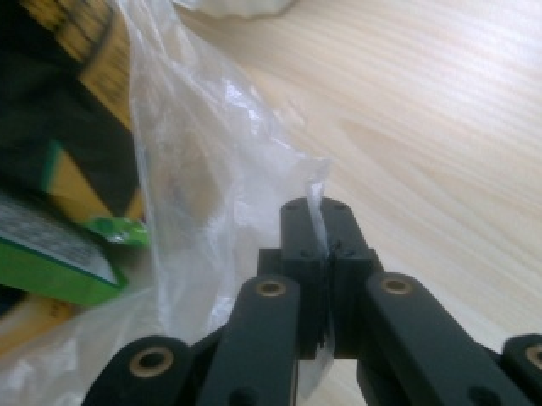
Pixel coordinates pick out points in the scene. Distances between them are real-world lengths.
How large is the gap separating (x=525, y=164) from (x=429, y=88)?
70 millimetres

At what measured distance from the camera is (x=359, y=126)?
21.5 cm

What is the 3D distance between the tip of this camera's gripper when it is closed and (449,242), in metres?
0.10

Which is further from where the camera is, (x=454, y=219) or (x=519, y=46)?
(x=519, y=46)

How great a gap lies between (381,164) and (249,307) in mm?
156

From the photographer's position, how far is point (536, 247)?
0.18 metres

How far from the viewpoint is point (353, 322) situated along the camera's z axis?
7.8cm

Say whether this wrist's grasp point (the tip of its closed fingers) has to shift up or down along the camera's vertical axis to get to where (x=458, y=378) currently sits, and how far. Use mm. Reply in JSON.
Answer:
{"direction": "down", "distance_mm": 17}

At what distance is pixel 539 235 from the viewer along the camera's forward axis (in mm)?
178

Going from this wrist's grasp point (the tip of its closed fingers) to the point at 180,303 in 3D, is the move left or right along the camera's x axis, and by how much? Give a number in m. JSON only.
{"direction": "left", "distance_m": 0.053}

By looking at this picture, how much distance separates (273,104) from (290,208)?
132mm

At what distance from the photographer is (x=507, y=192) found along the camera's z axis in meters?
0.19

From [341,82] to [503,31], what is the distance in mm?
120

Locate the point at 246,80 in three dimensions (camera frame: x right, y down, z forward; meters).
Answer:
(-0.016, -0.079, 0.236)

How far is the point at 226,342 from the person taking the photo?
2.22 inches

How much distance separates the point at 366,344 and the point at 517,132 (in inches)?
7.62

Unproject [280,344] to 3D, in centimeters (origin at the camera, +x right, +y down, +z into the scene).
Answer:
(0.1, 2.2, 5.6)

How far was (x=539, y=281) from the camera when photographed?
6.64 inches

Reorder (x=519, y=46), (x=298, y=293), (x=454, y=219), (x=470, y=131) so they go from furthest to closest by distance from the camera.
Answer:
(x=519, y=46)
(x=470, y=131)
(x=454, y=219)
(x=298, y=293)

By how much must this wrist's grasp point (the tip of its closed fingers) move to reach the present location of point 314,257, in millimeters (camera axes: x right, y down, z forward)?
(-2, 5, -33)

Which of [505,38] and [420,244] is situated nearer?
[420,244]

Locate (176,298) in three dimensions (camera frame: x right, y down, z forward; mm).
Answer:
(-44, 45, 172)

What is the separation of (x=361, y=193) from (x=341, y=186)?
0.01 m

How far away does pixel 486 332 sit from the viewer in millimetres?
161

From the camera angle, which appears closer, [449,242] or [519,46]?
[449,242]

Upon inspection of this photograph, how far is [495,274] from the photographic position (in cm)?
17.1

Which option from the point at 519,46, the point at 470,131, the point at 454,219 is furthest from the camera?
the point at 519,46
